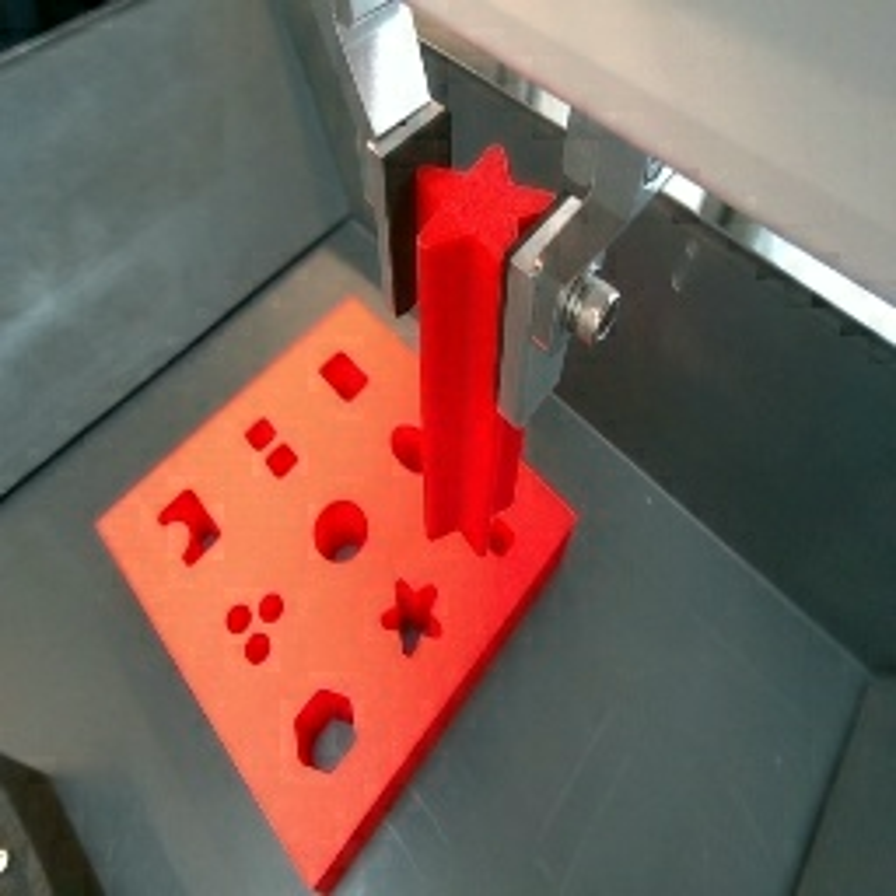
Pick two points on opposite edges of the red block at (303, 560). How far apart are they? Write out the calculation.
Physical size: about 23.2 cm
Edges: (187, 445), (452, 709)
Size in pixels = sqrt((452 - 187)^2 + (709 - 445)^2) = 374 px
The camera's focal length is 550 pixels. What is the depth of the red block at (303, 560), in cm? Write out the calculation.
Depth = focal length * physical size / size in pixels = 550 * 23.2 / 374 = 34.1 cm
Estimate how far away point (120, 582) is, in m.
0.40
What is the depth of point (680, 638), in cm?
38.6
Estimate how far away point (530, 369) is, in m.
0.12
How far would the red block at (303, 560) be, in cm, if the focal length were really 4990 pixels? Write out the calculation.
Depth = focal length * physical size / size in pixels = 4990 * 23.2 / 374 = 309.5 cm
